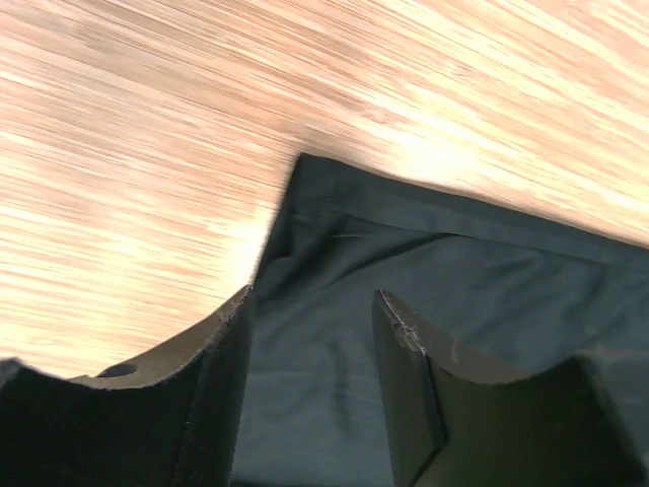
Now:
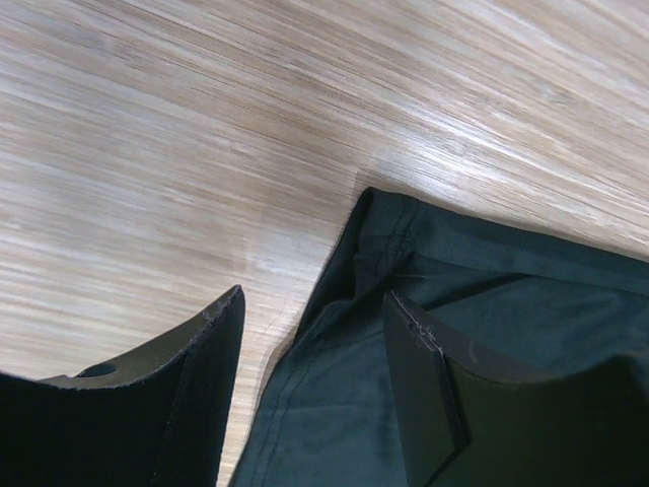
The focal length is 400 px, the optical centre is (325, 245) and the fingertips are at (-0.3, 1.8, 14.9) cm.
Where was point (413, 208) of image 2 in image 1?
[342, 171]
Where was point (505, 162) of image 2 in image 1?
[421, 129]
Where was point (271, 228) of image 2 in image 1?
[219, 193]
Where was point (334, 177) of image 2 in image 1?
[270, 143]
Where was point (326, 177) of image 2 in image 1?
[263, 144]
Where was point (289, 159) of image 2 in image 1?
[231, 128]
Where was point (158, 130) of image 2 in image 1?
[114, 102]
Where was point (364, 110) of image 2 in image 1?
[292, 83]
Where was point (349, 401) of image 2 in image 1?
[303, 366]
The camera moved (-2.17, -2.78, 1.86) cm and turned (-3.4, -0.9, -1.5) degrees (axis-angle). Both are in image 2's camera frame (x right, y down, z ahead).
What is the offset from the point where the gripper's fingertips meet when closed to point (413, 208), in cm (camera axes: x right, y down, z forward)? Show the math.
Same point in image 1: (342, 171)
Lens distortion: small
With the camera's turn undone = (342, 171) rotated by (3.4, 0.9, 1.5) degrees = (351, 147)
Parallax in x = 351 - 413 = -62 px
Pixels from centre = 351 - 325 = 26 px
Depth = (focal length * move right - pixels from centre * move ahead) / parallax = (400 * (-2.17) - 26 * 1.86) / (-62) = (-868 - 48.36) / (-62) = -916.36 / (-62) = 14.8 cm
Right of the camera = (x - centre x) * depth / focal length = (413 - 325) * 14.8 / 400 = 3.3 cm
Down from the camera = (y - centre y) * depth / focal length = (208 - 245) * 14.8 / 400 = -1.4 cm
Offset = (right, down, depth) - fingertips = (3.3, -1.4, 14.8) - (-0.3, 1.8, 14.9) = (3.6, -3.2, -0.1) cm
Would closing now pinch that exact spot? no
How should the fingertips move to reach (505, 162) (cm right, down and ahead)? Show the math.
Same point in image 1: (421, 129)
Lens distortion: small
With the camera's turn undone = (421, 129) rotated by (3.4, 0.9, 1.5) degrees = (433, 105)
Parallax in x = 433 - 505 = -72 px
Pixels from centre = 433 - 325 = 108 px
Depth = (focal length * move right - pixels from centre * move ahead) / parallax = (400 * (-2.17) - 108 * 1.86) / (-72) = (-868 - 200.88) / (-72) = -1068.88 / (-72) = 14.8 cm
Right of the camera = (x - centre x) * depth / focal length = (505 - 325) * 14.8 / 400 = 6.7 cm
Down from the camera = (y - centre y) * depth / focal length = (162 - 245) * 14.8 / 400 = -3.1 cm
Offset = (right, down, depth) - fingertips = (6.7, -3.1, 14.8) - (-0.3, 1.8, 14.9) = (7.0, -4.9, -0.1) cm
Would closing now pinch that exact spot? no
